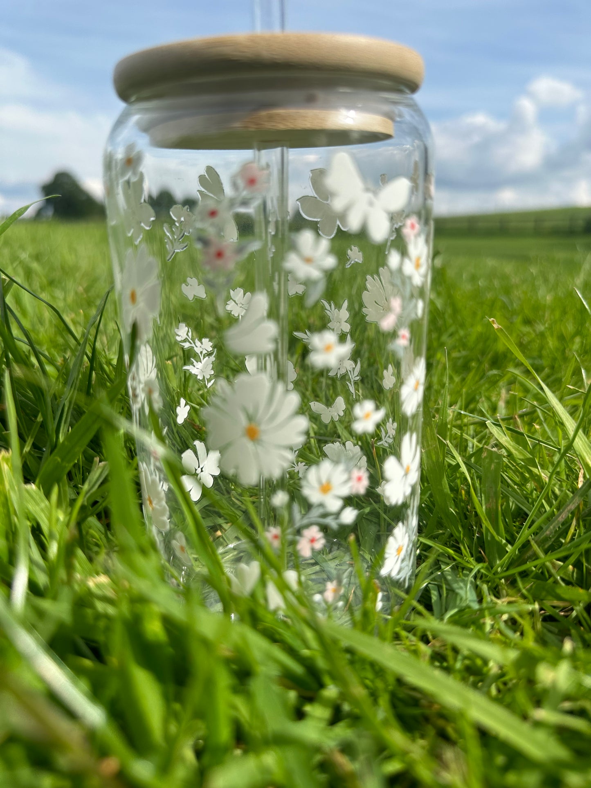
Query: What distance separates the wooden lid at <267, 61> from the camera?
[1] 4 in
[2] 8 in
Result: [2] 8 in
